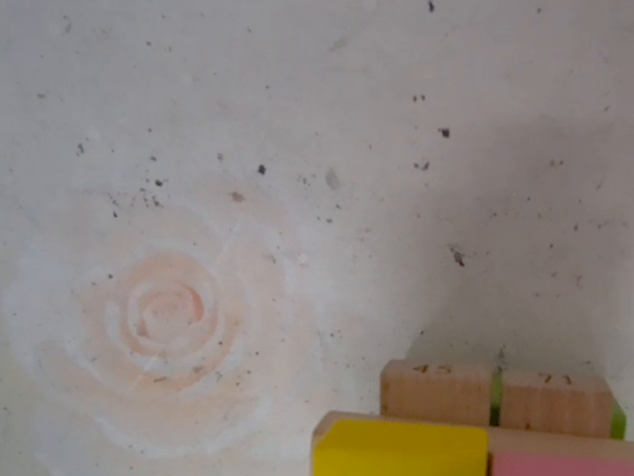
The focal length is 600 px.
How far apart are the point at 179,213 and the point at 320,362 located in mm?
55

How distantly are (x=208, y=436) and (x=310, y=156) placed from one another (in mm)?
84

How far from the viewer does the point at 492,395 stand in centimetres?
12.4

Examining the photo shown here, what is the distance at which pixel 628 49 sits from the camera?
150mm

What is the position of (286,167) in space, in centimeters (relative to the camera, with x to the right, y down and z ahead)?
(-0.6, -1.6, 17.9)

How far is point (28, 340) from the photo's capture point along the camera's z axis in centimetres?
20.4

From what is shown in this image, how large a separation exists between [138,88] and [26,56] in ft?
0.100

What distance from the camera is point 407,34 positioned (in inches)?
6.59

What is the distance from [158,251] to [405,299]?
0.235 ft

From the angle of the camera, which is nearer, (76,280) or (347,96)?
(347,96)

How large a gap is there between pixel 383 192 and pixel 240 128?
41 mm

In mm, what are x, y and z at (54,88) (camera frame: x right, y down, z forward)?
(-66, -34, 197)

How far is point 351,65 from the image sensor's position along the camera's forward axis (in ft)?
0.565

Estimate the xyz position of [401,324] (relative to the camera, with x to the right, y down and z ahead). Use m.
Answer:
(0.024, 0.023, 0.171)

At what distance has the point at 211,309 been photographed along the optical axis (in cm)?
18.7

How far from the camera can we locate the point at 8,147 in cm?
20.2

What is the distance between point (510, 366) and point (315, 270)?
6.2 centimetres

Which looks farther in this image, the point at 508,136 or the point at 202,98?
the point at 202,98

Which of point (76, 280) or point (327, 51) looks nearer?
point (327, 51)

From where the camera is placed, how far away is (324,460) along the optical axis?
10.1 centimetres

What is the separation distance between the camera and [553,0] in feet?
0.512
